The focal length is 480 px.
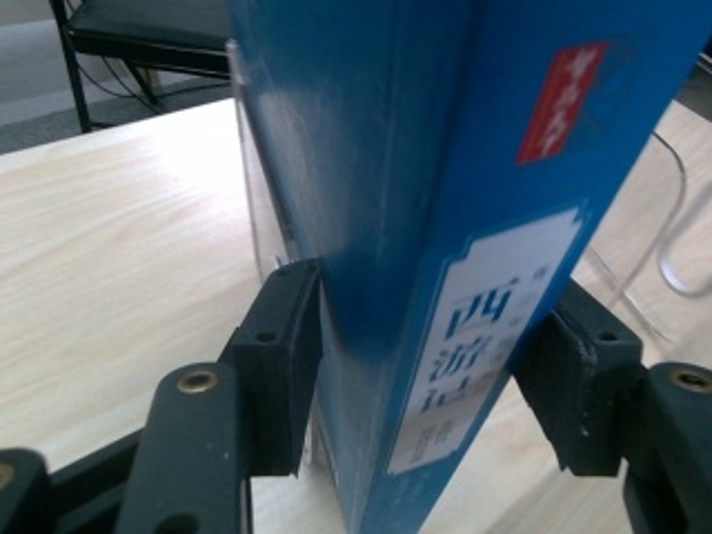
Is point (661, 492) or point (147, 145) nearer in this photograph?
point (661, 492)

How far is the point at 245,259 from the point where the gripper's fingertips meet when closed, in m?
0.216

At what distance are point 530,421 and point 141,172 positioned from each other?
12.11 inches

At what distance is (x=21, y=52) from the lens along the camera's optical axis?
129.1 cm

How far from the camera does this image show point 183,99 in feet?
4.912

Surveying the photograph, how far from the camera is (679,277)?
1.157ft

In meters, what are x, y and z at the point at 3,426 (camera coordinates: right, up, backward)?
(-0.167, -0.075, -0.230)

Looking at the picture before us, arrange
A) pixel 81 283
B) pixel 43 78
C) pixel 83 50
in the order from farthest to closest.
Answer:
pixel 43 78 → pixel 83 50 → pixel 81 283

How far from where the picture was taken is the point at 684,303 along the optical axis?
0.336 meters

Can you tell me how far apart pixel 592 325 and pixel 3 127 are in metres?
1.677

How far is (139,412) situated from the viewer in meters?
0.242

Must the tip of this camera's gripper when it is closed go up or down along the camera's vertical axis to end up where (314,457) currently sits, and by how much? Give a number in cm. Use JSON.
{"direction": "down", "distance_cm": 8.7}

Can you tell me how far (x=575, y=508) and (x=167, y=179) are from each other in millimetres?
327

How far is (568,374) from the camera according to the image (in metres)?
0.075

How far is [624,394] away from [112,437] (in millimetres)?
234

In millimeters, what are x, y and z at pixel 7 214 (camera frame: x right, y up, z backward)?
(-223, 34, -310)

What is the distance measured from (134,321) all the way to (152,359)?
0.028m

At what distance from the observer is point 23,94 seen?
53.78 inches

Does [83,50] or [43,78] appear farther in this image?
[43,78]

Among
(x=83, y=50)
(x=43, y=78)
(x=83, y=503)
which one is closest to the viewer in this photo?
(x=83, y=503)

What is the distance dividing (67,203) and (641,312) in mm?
395

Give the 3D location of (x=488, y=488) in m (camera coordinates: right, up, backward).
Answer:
(0.066, -0.111, -0.239)

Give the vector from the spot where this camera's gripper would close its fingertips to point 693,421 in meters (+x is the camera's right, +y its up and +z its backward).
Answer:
(0.028, -0.012, 0.055)

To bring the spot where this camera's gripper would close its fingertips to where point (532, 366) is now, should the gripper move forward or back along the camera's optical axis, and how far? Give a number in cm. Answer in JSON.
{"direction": "back", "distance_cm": 2.7}

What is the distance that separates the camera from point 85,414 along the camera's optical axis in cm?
23.8

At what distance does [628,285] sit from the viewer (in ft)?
1.115

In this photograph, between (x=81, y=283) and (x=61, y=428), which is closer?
(x=61, y=428)
